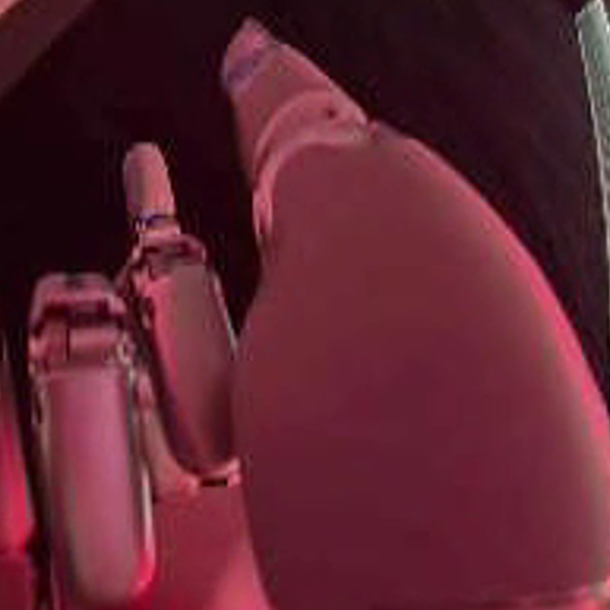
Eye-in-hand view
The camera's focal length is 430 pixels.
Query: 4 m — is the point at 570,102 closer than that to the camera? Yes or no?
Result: yes
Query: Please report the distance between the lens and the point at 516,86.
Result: ~1.38 m
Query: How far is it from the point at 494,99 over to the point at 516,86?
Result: ~0.20 m
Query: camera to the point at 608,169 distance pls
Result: ~1.57 m
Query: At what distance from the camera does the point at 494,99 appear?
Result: ~1.27 m
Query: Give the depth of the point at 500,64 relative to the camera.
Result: ~1.35 m
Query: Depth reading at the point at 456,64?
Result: ~1.20 m
